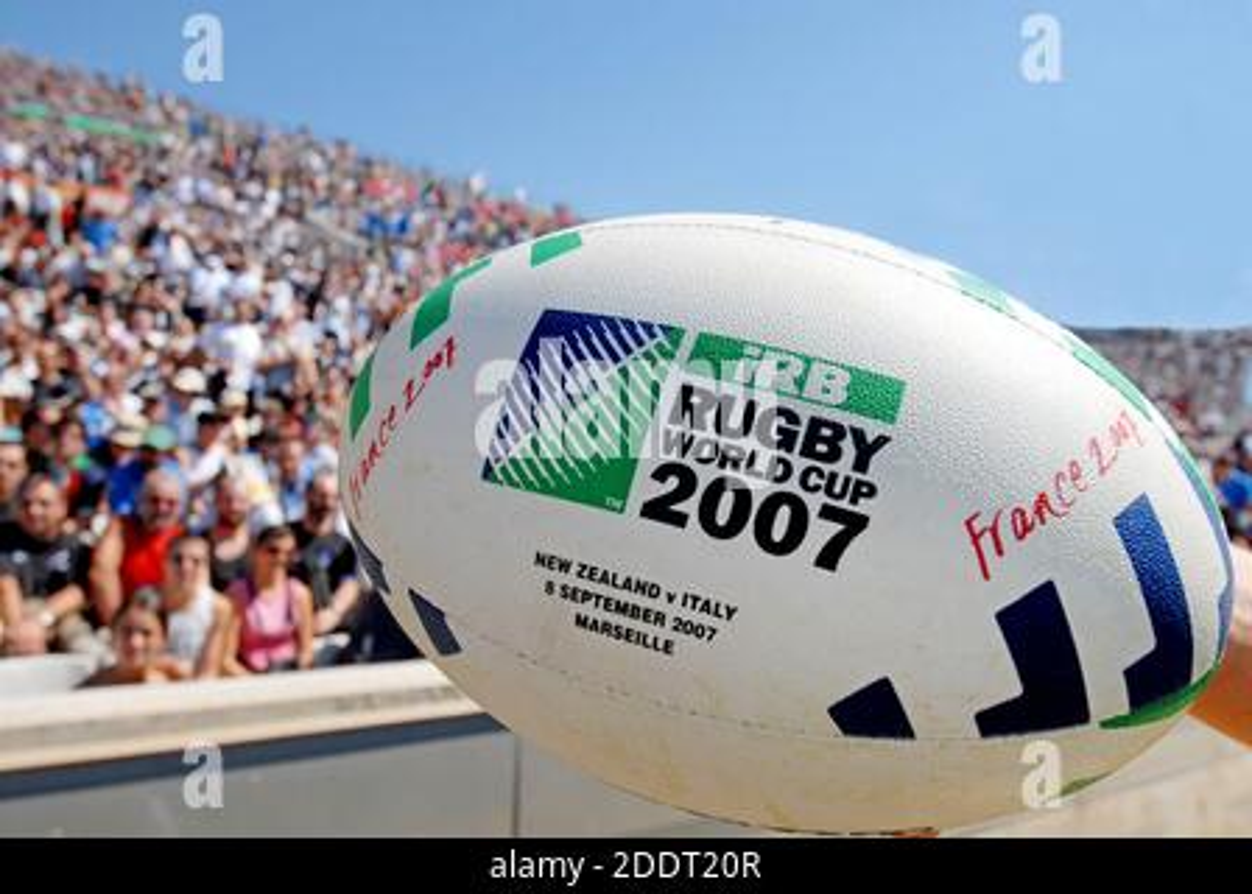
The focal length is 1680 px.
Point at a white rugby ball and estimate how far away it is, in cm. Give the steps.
Pixel: (786, 526)
Opposite edges: (350, 417), (1222, 635)
Size in the image = √((1222 − 350)² + (635 − 417)²) = 899 px
Real size ≈ 28.0 cm
Depth = focal length × real size ÷ size in the image = 1680 × 28.0 ÷ 899 = 52.3 cm
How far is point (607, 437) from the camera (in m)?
0.518
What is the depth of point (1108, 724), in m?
0.528
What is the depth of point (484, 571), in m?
0.534
